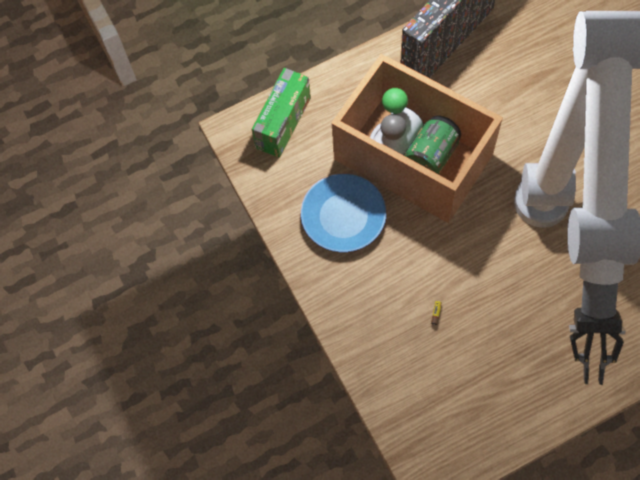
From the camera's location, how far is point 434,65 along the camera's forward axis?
2.29 m

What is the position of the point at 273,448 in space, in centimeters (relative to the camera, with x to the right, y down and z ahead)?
(-13.7, 61.5, 292.6)

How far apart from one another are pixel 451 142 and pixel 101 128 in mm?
1579

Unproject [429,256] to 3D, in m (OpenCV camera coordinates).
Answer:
(0.238, 0.036, 2.154)

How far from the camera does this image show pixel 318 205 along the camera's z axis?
2203 mm

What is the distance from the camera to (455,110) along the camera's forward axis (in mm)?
2147

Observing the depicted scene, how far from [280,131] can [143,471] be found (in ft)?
4.12

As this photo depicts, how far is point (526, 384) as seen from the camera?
2039 millimetres

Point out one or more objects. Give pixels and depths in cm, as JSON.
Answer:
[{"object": "box", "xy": [281, 112], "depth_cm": 219.6}, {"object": "ball", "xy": [394, 101], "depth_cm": 211.2}]

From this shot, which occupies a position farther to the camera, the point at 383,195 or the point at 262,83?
the point at 262,83

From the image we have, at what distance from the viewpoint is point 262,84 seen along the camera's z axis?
3.40 m

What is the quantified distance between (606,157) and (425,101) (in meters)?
0.69

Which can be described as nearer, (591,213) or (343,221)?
(591,213)

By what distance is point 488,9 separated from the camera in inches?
92.75

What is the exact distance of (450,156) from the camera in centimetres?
219.6

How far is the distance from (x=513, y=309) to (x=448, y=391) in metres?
0.23

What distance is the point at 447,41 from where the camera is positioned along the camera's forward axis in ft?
7.41

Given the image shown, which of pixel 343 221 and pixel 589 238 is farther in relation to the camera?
pixel 343 221
